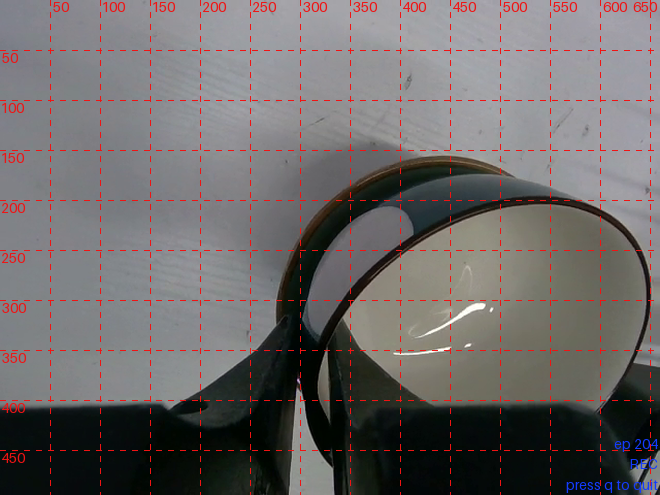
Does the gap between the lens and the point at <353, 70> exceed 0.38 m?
Nope
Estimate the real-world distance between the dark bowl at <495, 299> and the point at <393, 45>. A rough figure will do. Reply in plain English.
0.12 m
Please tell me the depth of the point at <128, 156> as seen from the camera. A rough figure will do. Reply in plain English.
Somewhere near 0.18 m.
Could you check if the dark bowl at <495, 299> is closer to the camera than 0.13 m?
Nope
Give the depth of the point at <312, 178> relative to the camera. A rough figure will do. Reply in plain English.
Somewhere near 0.20 m.
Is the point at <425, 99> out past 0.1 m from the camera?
Yep
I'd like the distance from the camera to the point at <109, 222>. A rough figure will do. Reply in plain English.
The camera is 0.19 m from the point at <109, 222>.
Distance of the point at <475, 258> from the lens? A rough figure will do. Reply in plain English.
About 0.17 m from the camera.
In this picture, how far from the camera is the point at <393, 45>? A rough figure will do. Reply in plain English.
Looks like 0.19 m.
